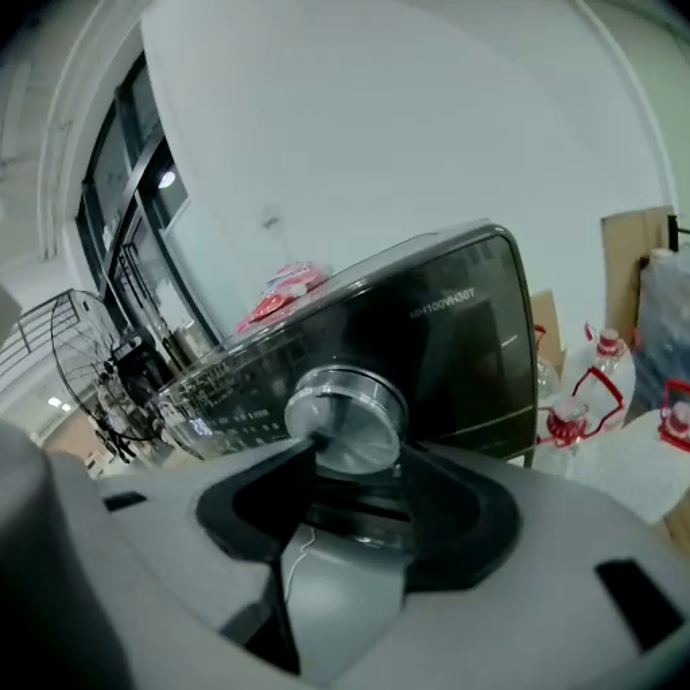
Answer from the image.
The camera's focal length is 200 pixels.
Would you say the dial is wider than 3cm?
yes

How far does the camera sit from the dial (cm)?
8.9cm

